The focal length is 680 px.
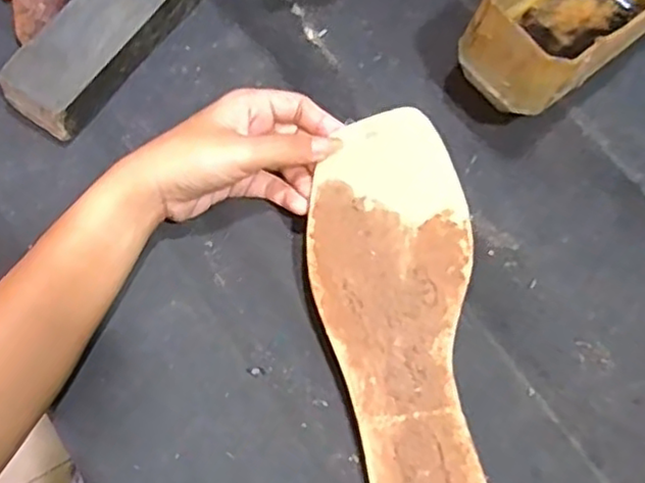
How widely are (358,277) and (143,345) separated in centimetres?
12.7

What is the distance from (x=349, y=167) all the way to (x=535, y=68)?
11.9 cm

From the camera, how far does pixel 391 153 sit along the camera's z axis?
39.7 cm

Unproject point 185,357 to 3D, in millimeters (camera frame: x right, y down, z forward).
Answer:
(-79, 66, 381)

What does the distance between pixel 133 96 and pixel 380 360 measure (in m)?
0.230

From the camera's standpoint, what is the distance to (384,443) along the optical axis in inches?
14.37

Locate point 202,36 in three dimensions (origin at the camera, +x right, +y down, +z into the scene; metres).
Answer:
(-0.082, -0.137, 0.454)

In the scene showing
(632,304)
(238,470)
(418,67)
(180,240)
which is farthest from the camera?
(418,67)

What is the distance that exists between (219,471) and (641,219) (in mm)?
297

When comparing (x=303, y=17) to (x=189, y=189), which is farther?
(x=303, y=17)

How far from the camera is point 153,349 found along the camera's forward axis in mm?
379

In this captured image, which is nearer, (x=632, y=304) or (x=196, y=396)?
(x=196, y=396)

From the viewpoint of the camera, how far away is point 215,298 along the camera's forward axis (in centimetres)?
40.0

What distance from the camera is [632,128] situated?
0.468 meters

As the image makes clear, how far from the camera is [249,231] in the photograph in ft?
1.361

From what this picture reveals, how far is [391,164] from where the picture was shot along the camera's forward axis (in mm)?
395

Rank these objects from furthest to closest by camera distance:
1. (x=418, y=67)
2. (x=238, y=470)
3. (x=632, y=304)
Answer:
(x=418, y=67), (x=632, y=304), (x=238, y=470)

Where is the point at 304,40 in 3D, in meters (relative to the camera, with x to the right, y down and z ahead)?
(-0.015, -0.147, 0.506)

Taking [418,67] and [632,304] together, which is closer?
[632,304]

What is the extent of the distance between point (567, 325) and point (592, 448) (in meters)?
0.080

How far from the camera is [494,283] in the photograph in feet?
1.492

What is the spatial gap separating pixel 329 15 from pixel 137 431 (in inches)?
12.95

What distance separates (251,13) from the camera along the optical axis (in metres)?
0.489
